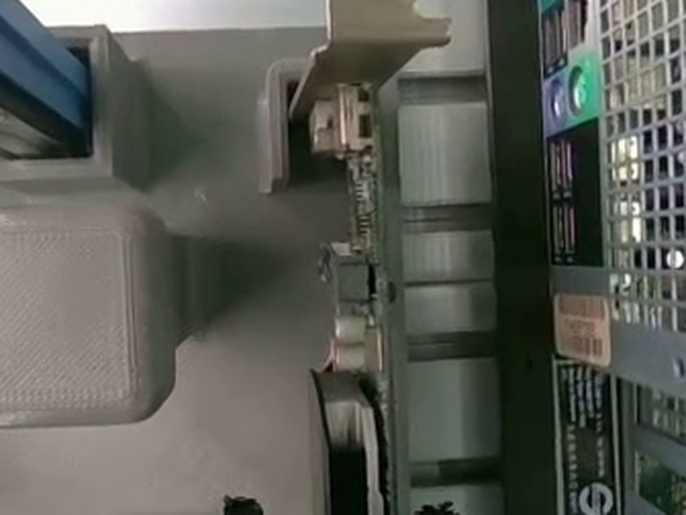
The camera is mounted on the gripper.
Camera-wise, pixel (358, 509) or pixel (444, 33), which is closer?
Looks like pixel (444, 33).

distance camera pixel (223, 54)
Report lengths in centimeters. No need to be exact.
24 centimeters or so.

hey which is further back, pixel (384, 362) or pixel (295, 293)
Pixel (295, 293) is deeper.

